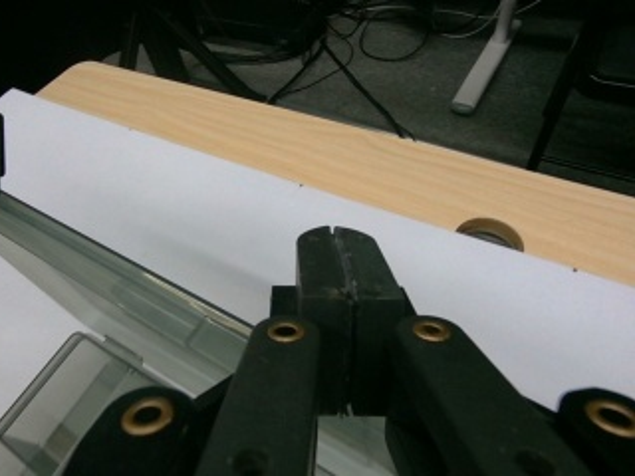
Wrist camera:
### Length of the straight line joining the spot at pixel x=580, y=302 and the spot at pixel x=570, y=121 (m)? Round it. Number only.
1.2

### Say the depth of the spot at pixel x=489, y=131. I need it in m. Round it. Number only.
1.3

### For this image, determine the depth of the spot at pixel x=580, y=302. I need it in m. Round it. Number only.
0.3

